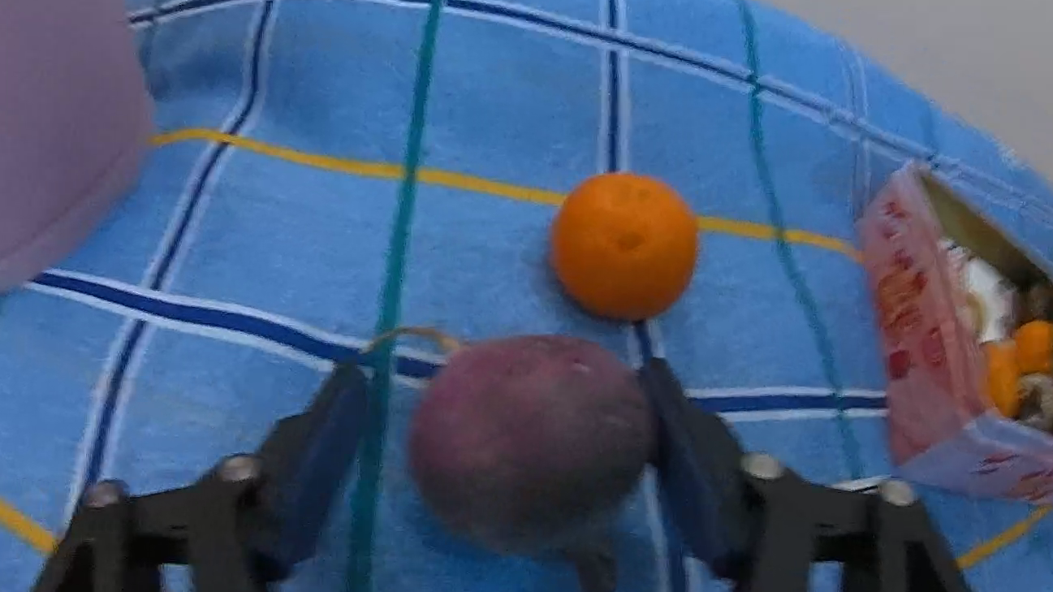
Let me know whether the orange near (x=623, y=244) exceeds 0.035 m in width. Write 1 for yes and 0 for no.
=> 1
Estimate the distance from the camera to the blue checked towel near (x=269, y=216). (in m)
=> Approx. 0.153 m
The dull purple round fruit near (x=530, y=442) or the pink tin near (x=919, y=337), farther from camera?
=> The pink tin
